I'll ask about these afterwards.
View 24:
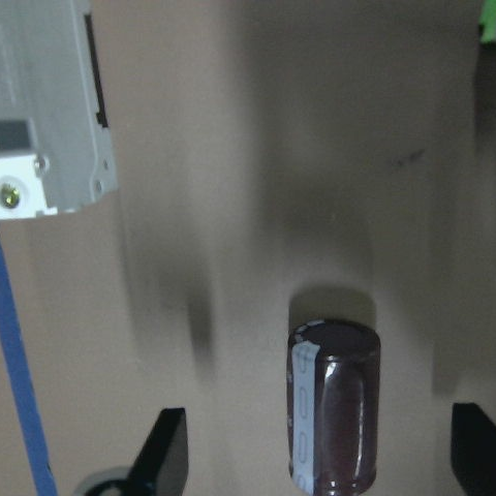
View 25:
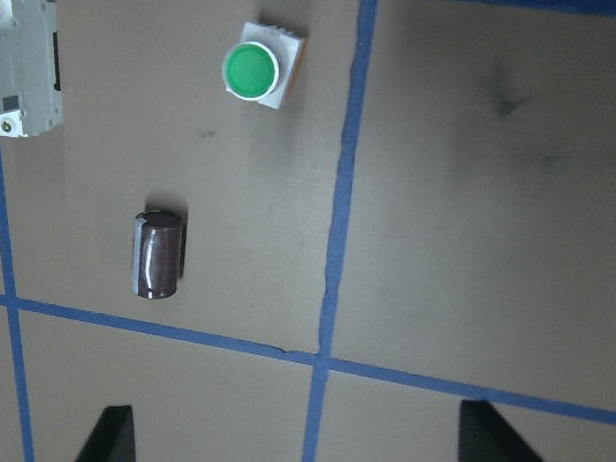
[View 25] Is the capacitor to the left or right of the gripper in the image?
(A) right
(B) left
B
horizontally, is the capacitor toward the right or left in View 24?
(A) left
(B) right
B
